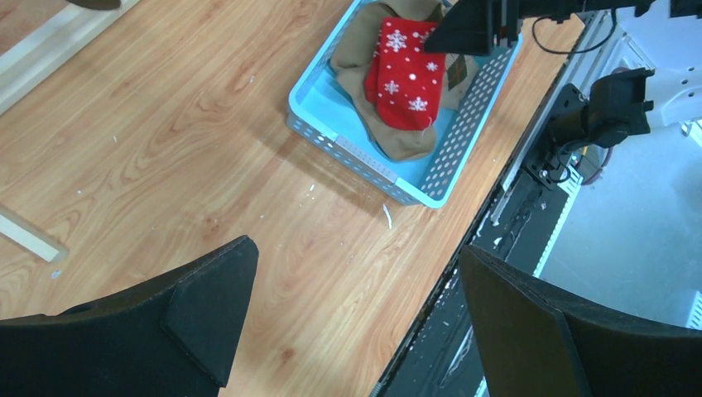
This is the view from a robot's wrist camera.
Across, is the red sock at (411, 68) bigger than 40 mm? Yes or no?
yes
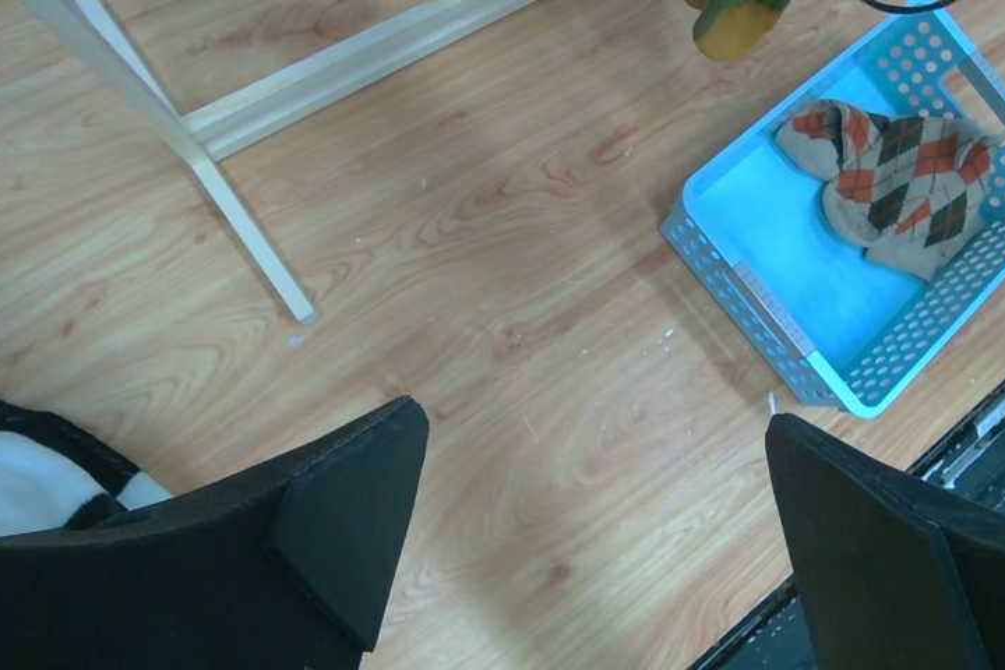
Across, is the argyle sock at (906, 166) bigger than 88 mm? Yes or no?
yes
